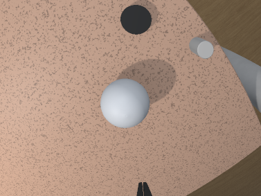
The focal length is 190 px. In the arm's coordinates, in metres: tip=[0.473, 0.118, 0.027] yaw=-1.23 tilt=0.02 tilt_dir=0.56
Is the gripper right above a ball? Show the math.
Ball: pixel (124, 103)
Going straight down, the gripper lands at: (132, 111)
Error right in the image ≈ -0.009 m
Error up in the image ≈ 0.010 m
Image right, in the arm's axes = (cos(yaw), sin(yaw)) = (cos(-1.23), sin(-1.23)) = (0.334, -0.942)
Image up, in the arm's axes = (-sin(yaw), cos(yaw)) = (0.942, 0.334)
Move = error right · image right + error up · image up = -0.009 · (0.334, -0.942) + 0.010 · (0.942, 0.334) = (0.006, 0.012) m
New position = tip + move = (0.473, 0.118) + (0.006, 0.012) = (0.479, 0.130) m
Length of the move = √(0.006² + 0.012²) = 0.013 m
Lined up (within 0.02 m)? 0.013 < 0.02, so yes
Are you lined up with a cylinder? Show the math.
Cylinder: pixel (201, 48)
Going straight down, the gripper lands at: (132, 111)
Error right in the image ≈ 0.098 m
Error up in the image ≈ 0.077 m
Image right, in the arm's axes = (cos(yaw), sin(yaw)) = (cos(-1.23), sin(-1.23)) = (0.334, -0.942)
Image up, in the arm's axes = (-sin(yaw), cos(yaw)) = (0.942, 0.334)
Move = error right · image right + error up · image up = 0.098 · (0.334, -0.942) + 0.077 · (0.942, 0.334) = (0.105, -0.067) m
New position = tip + move = (0.473, 0.118) + (0.105, -0.067) = (0.578, 0.051) m
Length of the move = √(0.105² + (-0.067)²) = 0.125 m
Lined up (within 0.02 m)? 0.125 ≥ 0.02, so no
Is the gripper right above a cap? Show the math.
Cap: pixel (136, 19)
Going straight down, the gripper lands at: (132, 111)
Error right in the image ≈ 0.010 m
Error up in the image ≈ 0.110 m
Image right, in the arm's axes = (cos(yaw), sin(yaw)) = (cos(-1.23), sin(-1.23)) = (0.334, -0.942)
Image up, in the arm's axes = (-sin(yaw), cos(yaw)) = (0.942, 0.334)
Move = error right · image right + error up · image up = 0.010 · (0.334, -0.942) + 0.110 · (0.942, 0.334) = (0.107, 0.027) m
New position = tip + move = (0.473, 0.118) + (0.107, 0.027) = (0.580, 0.145) m
Length of the move = √(0.107² + 0.027²) = 0.110 m
Lined up (within 0.02 m)? 0.110 ≥ 0.02, so no
